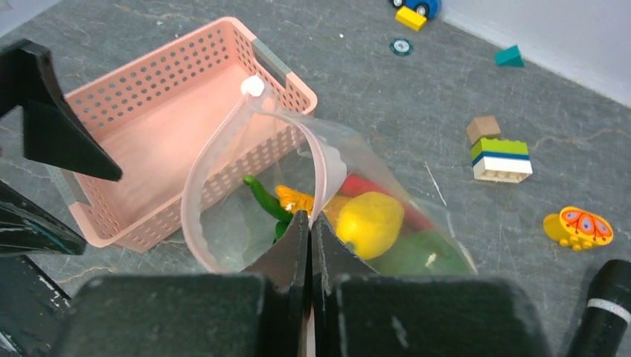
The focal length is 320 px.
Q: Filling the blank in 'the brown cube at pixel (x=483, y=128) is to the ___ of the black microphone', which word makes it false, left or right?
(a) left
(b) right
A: (b) right
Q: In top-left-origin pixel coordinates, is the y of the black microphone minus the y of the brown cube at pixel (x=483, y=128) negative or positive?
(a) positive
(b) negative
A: (a) positive
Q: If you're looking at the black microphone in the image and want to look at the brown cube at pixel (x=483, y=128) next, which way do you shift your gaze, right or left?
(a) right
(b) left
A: (b) left
